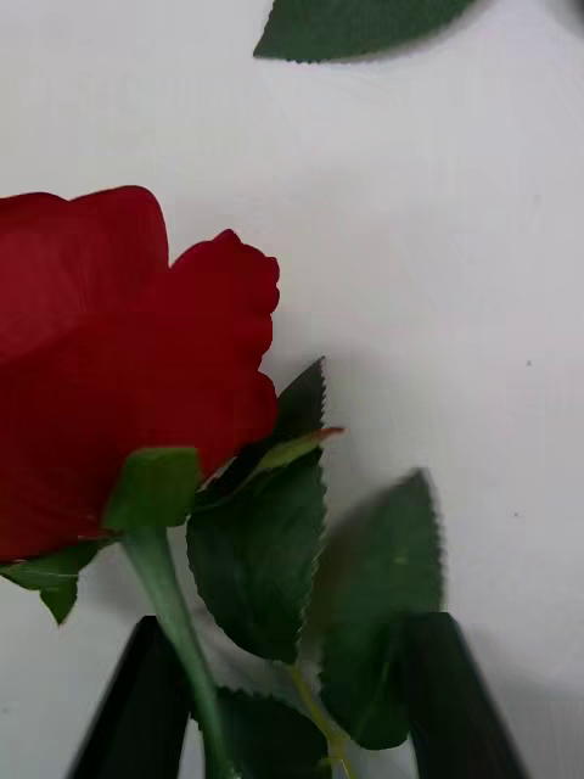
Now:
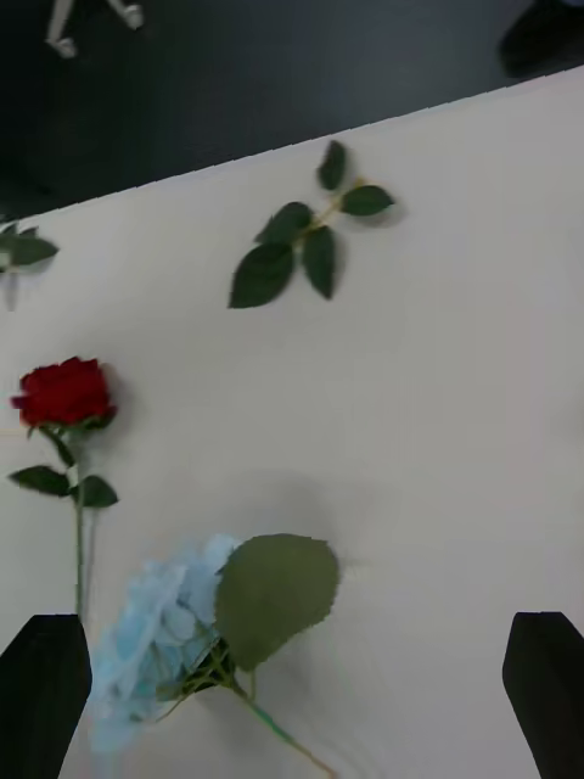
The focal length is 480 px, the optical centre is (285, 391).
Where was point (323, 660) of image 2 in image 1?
out of view
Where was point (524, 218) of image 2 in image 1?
out of view
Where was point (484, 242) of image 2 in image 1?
out of view
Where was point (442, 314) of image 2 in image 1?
out of view
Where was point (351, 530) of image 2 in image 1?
out of view
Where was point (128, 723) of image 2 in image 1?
out of view
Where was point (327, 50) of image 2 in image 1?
out of view
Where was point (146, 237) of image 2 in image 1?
out of view
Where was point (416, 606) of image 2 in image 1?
out of view
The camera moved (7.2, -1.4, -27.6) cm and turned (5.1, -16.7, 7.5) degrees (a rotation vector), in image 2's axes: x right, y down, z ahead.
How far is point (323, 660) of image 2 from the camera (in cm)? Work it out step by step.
In image 1: out of view, so can't triangulate
Depth: about 33.9 cm
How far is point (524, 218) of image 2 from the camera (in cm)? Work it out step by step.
In image 1: out of view, so can't triangulate
Depth: about 30.6 cm
